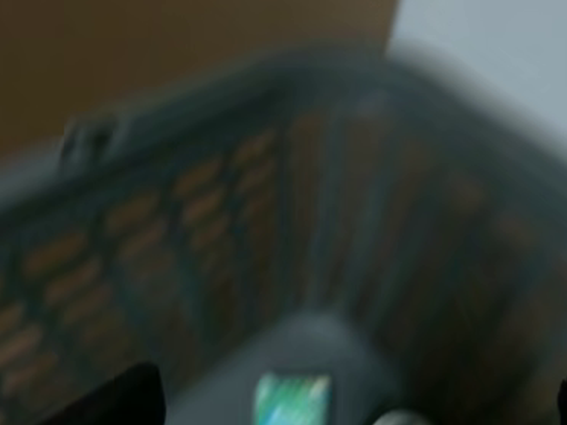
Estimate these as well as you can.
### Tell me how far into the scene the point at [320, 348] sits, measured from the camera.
42.6 cm

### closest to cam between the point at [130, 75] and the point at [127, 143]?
the point at [127, 143]

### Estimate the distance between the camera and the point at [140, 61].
42.2 cm

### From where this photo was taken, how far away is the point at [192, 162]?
26.3 cm

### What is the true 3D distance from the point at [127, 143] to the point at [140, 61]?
21.3 cm

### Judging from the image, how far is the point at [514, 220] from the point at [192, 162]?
17.0 cm

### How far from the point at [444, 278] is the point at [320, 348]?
15.2 cm

